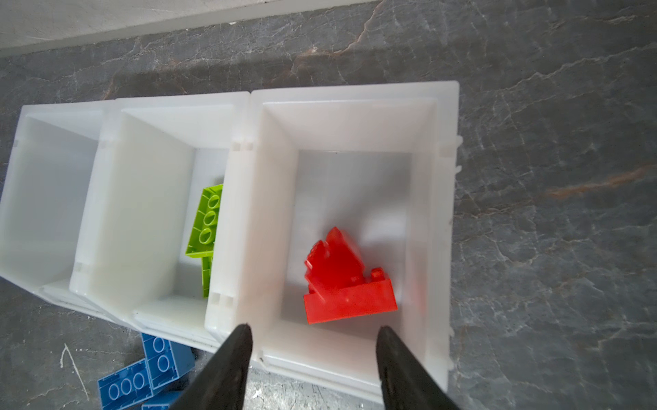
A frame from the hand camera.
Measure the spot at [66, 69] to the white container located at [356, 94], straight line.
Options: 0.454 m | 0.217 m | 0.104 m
0.454 m
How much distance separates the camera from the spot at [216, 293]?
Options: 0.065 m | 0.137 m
0.137 m
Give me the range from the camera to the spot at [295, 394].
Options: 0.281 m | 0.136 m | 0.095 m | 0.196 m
0.196 m
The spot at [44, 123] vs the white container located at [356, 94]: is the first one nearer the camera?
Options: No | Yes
No
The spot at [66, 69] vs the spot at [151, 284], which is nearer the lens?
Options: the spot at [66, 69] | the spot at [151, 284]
the spot at [151, 284]
